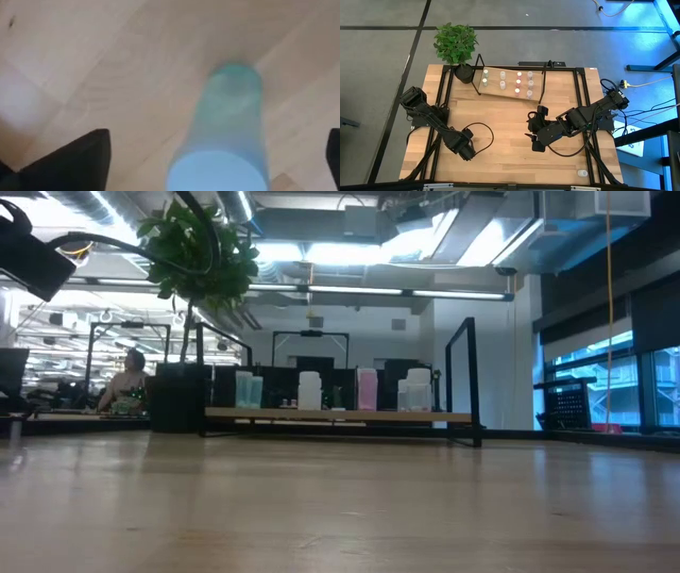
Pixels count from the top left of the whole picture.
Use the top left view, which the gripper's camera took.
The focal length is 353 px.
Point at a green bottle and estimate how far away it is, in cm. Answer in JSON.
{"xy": [224, 148], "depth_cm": 8.6}
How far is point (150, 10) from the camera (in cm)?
13.7
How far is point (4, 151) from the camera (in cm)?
18.5
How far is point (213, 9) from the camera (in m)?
0.132
